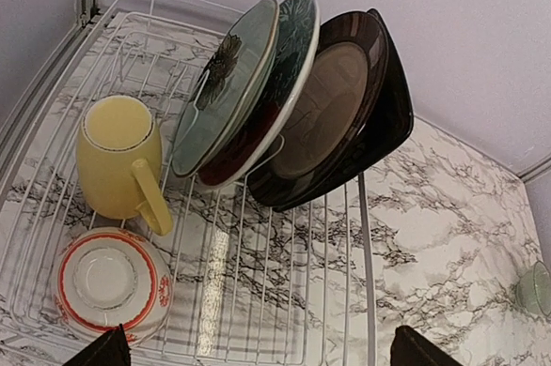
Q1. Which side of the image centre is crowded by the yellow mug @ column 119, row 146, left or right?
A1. left

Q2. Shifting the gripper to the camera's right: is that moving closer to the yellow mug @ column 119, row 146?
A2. no

